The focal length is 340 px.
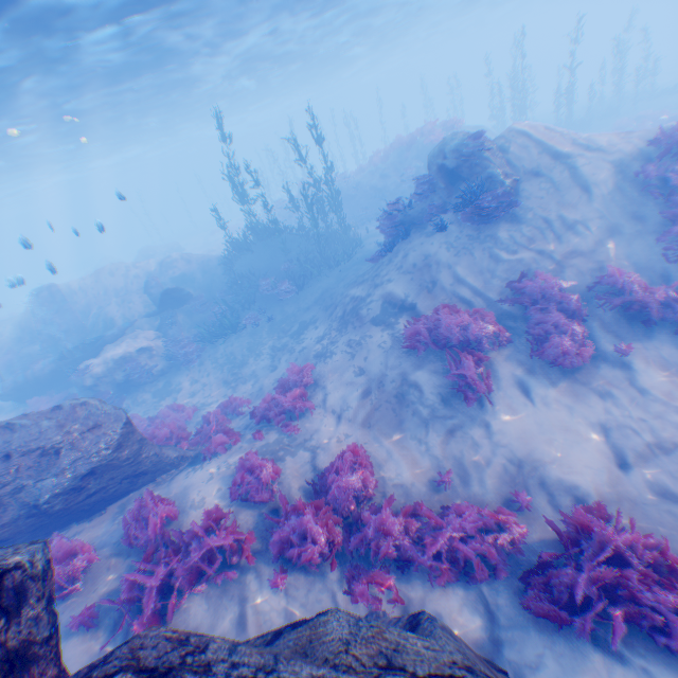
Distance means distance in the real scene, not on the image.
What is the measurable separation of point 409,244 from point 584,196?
536 centimetres

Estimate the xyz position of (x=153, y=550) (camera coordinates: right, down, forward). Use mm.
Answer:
(-3273, 3721, 5969)

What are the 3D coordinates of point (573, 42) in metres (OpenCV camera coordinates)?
(17.73, -22.37, 25.61)

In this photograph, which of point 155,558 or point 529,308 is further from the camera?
point 529,308

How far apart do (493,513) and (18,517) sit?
955 cm

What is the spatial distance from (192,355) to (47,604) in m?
14.4

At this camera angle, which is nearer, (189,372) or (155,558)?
(155,558)

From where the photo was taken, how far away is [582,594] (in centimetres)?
467

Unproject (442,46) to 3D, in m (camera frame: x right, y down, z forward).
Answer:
(18.46, -52.36, 60.59)

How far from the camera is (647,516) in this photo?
573 centimetres

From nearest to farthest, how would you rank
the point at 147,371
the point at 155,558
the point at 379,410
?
the point at 155,558
the point at 379,410
the point at 147,371

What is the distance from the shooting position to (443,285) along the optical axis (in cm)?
1070

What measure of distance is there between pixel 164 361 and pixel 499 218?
1657cm

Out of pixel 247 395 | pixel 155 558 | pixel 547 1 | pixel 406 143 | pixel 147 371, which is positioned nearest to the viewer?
pixel 155 558

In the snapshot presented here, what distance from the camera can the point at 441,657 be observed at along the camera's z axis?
3449 millimetres

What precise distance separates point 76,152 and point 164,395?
3540 cm

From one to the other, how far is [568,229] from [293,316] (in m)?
11.5

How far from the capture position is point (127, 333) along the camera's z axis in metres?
18.8

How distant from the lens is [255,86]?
36.5 meters

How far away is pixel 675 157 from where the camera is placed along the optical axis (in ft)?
30.9

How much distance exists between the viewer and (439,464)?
7.36 meters

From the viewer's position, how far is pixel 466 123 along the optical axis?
6244cm

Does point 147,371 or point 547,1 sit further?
point 547,1
